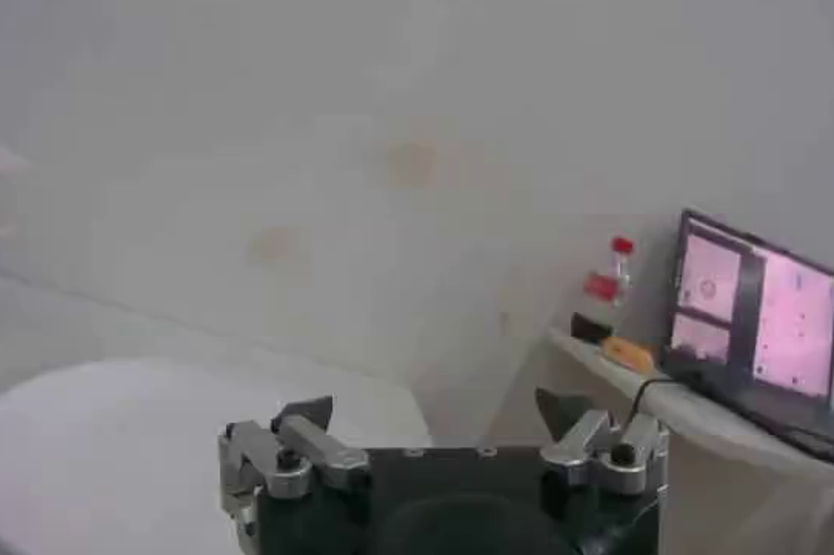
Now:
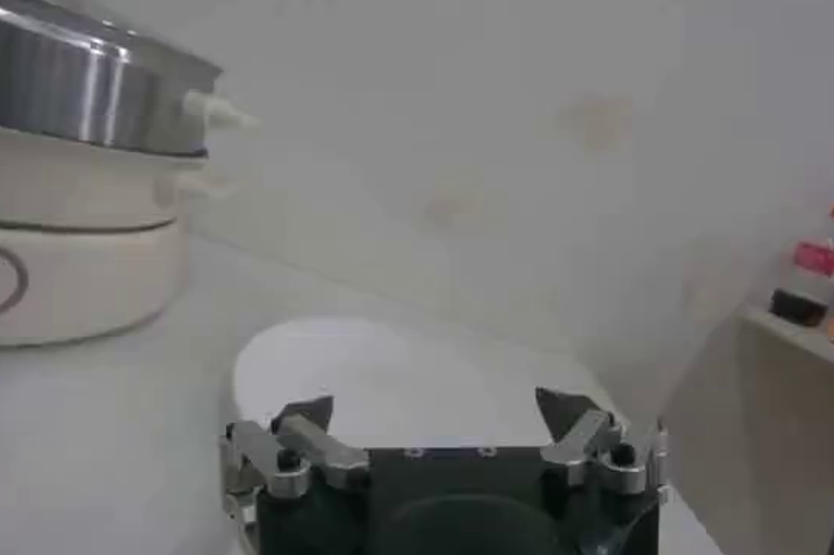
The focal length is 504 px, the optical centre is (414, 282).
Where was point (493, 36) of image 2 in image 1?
[310, 83]
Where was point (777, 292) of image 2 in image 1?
[576, 317]
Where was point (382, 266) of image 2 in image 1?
[209, 302]
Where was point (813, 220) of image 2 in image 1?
[601, 253]
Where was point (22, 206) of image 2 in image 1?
out of view
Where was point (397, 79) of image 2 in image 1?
[217, 120]
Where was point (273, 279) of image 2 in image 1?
[82, 319]
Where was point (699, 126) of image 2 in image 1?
[501, 171]
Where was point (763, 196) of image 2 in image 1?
[560, 232]
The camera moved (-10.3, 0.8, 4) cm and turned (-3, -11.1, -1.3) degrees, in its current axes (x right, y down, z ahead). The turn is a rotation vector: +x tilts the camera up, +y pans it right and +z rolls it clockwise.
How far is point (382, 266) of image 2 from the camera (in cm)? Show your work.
In image 1: (209, 302)
Lens distortion: small
Without the rotation = (209, 302) rotated by (3, 11.1, 1.3) degrees = (316, 272)
Shift in x = 316 - 382 = -66 px
Pixels from centre = 316 - 414 = -98 px
Depth = (focal length * move right - pixels from centre * move ahead) / shift = (504 * (-10.3) - (-98) * 4) / (-66) = (-5191.2 - (-392)) / (-66) = -4799.2 / (-66) = 72.7 cm
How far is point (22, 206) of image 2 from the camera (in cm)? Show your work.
In image 1: out of view, so can't triangulate
Estimated depth: about 30.6 cm
